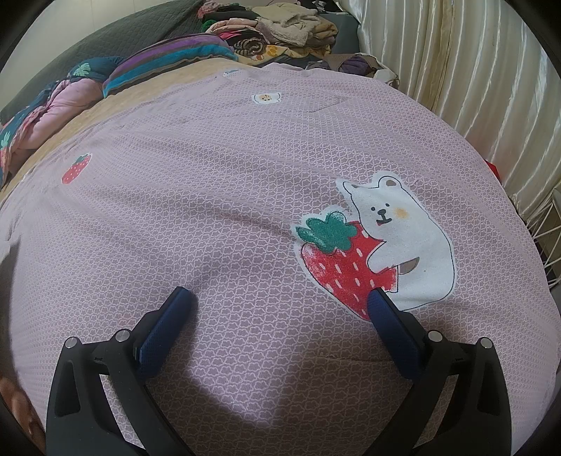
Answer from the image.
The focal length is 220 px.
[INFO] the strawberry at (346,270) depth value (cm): 9.5
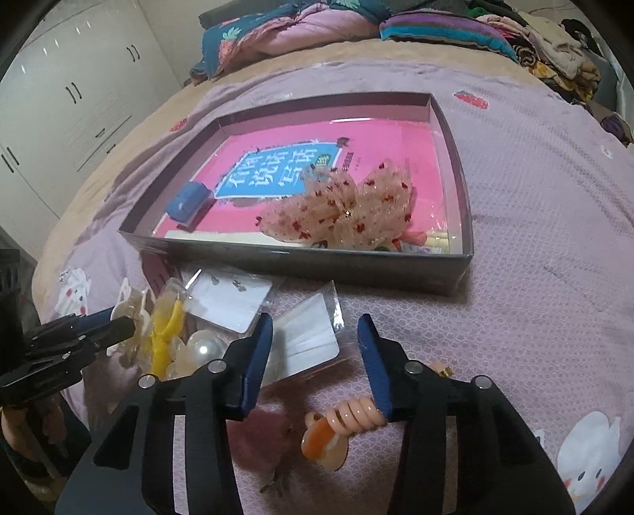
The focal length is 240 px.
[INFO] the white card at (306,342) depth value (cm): 12.1
